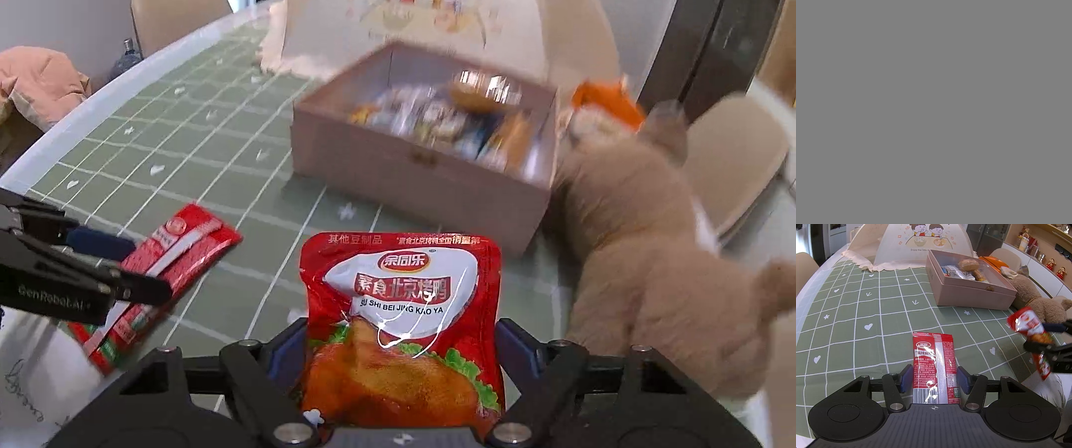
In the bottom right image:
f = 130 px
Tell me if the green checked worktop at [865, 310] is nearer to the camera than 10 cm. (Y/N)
N
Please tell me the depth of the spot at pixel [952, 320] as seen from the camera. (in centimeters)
23.9 cm.
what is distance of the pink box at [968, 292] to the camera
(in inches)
The pink box at [968, 292] sits about 9.6 in away.
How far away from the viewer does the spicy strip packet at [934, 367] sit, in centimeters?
16.4 cm.
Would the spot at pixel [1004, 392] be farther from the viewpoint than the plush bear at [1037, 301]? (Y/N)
N
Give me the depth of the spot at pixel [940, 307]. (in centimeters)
Depth: 25.8 cm.
